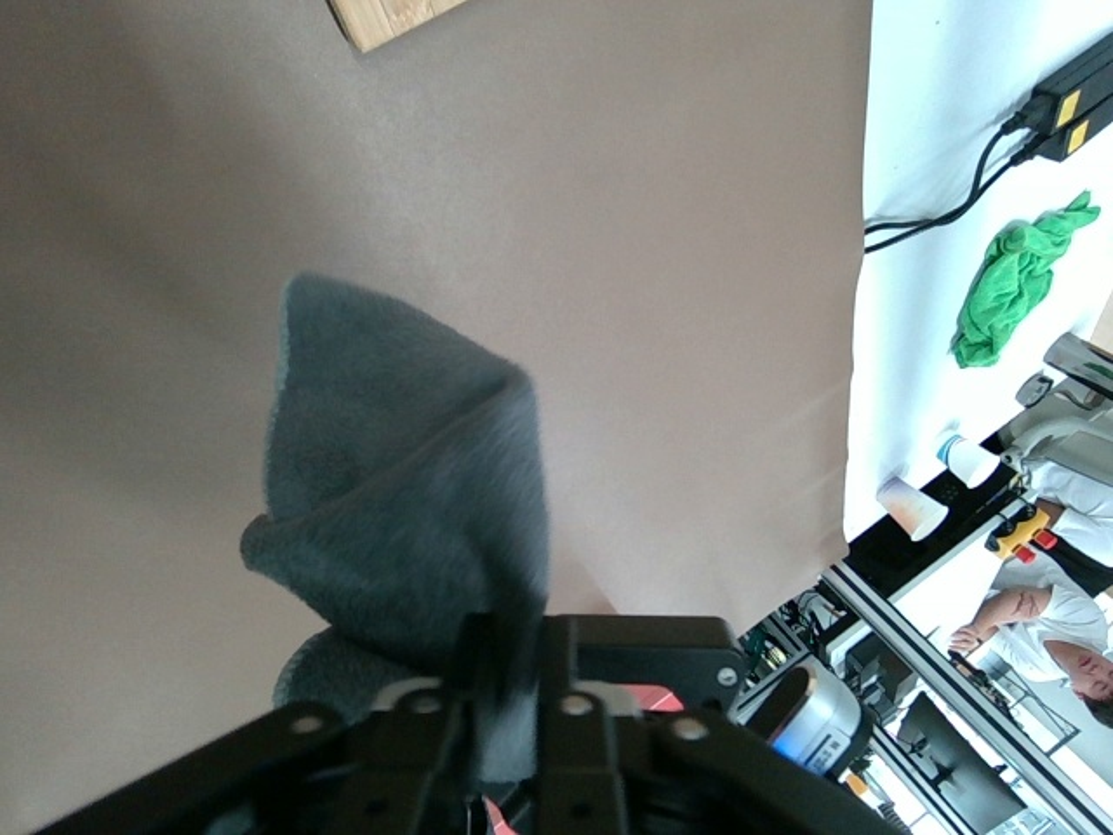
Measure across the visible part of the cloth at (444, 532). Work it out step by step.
Physical span ~ 6.9 cm
Edge pixels: (254, 518), (549, 541)
Apparent span = sqrt((549 - 254)**2 + (541 - 518)**2) = 296 px
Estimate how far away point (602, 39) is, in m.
0.393
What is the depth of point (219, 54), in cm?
30.6
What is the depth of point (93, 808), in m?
0.091
